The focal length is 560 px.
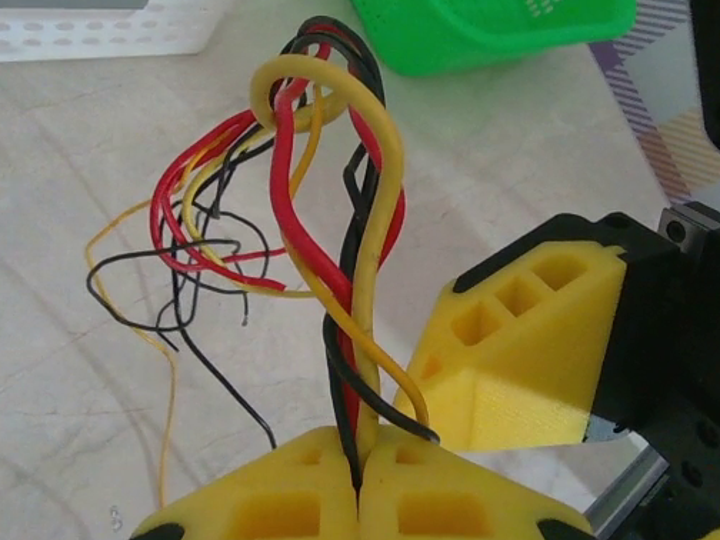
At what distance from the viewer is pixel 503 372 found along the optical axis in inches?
4.86

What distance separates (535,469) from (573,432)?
289 millimetres

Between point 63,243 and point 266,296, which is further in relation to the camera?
point 266,296

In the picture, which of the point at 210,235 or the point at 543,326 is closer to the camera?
the point at 543,326

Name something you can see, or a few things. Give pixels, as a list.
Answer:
- twisted cables [333, 217]

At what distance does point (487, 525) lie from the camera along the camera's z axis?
0.216ft

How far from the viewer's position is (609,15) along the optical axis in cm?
47.4

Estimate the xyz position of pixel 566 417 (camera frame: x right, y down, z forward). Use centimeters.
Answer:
(5.2, 3.7, 14.4)

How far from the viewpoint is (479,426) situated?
13.0 centimetres

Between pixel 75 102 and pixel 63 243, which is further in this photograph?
pixel 75 102

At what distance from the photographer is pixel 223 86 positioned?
36.3 centimetres

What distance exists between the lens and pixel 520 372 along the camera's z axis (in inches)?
4.95

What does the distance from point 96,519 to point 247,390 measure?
0.095 metres

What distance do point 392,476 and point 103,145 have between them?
29.9cm

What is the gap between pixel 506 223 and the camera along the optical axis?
465 millimetres

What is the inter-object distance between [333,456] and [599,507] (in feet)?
1.382

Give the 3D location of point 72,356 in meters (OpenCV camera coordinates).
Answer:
(-0.144, 0.043, 0.279)

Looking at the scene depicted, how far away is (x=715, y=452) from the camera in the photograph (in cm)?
13.8
